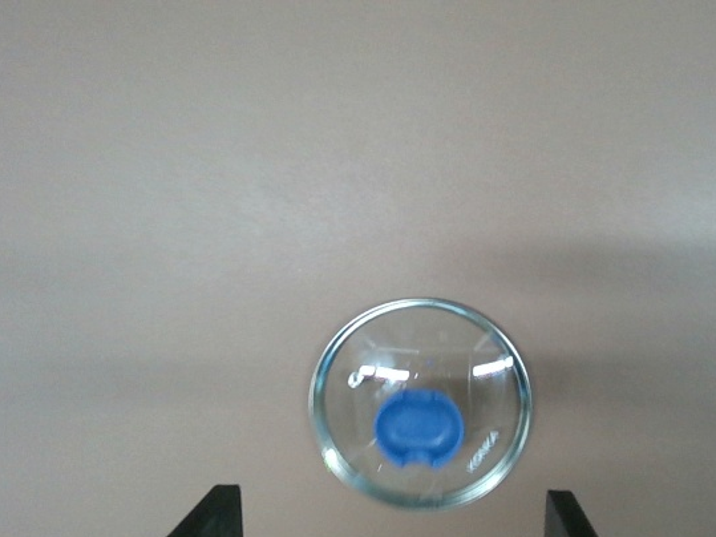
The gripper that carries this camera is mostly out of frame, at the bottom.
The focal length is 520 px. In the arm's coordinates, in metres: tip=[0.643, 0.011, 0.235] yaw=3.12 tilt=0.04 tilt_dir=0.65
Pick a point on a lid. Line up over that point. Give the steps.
Lid: pixel (420, 395)
Spot straight below the gripper: (424, 369)
Offset right in the image: about -0.001 m
Offset up in the image: about -0.009 m
Image right, in the arm's axes = (cos(yaw), sin(yaw)) = (cos(3.12), sin(3.12)) = (-1.000, 0.022)
Image up, in the arm's axes = (-sin(yaw), cos(yaw)) = (-0.022, -1.000)
Move = offset right * image right + offset up * image up = -0.001 * (-1.000, 0.022) + (-0.009) * (-0.022, -1.000) = (0.001, 0.009) m
Target = tip + move = (0.643, 0.011) + (0.001, 0.009) = (0.644, 0.020) m
Distance to move = sqrt(0.001^2 + 0.009^2) = 0.009 m
Lined up to begin with (within 0.02 m)? 0.009 < 0.02, so yes
